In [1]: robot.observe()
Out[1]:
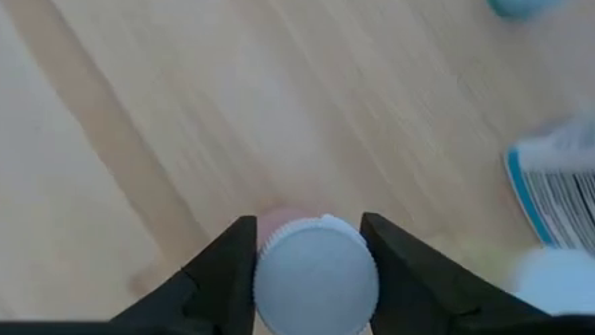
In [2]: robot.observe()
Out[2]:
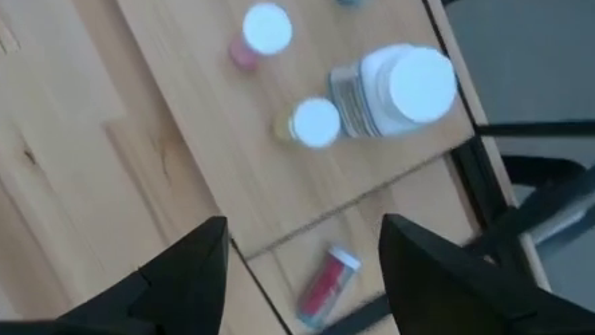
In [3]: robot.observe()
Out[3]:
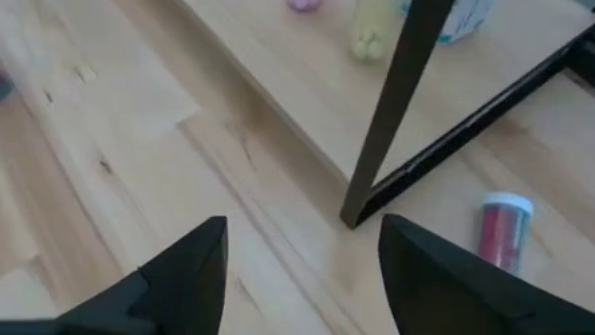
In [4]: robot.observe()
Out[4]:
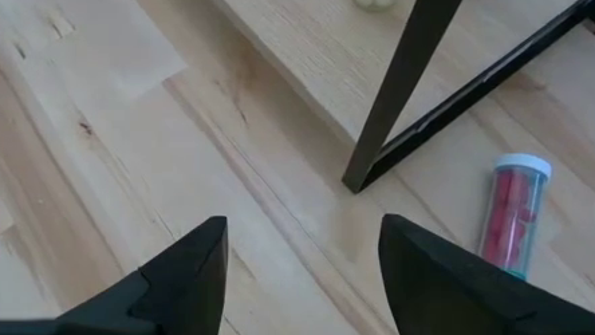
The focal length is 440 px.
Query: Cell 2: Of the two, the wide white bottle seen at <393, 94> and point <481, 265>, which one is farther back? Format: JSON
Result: {"answer": "wide white bottle seen at <393, 94>"}
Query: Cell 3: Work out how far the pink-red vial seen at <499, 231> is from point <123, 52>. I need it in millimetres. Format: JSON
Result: {"answer_mm": 278}
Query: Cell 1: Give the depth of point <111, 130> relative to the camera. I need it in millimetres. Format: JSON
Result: {"answer_mm": 190}
